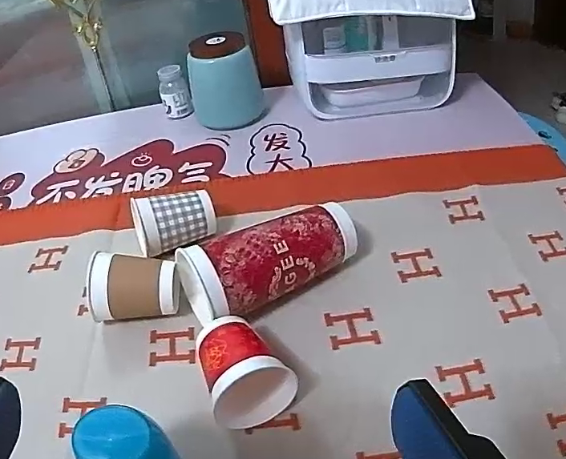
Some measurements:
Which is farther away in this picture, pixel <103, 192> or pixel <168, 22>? Pixel <168, 22>
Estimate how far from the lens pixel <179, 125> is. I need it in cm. About 84.7 cm
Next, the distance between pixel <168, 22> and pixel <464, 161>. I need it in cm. About 60.0 cm
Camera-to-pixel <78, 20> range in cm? About 84.5 cm
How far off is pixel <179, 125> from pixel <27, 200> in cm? About 29.5 cm
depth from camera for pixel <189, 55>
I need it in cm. About 75.6 cm
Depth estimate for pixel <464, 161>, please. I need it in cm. About 68.4 cm
